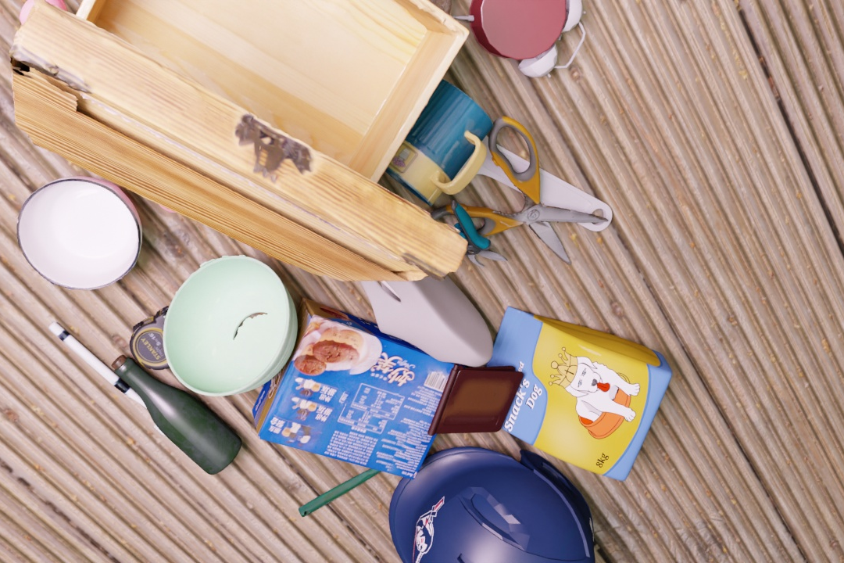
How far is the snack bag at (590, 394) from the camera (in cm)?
89.6
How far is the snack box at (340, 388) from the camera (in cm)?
83.6
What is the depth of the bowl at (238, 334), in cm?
77.7
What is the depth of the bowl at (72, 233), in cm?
73.3
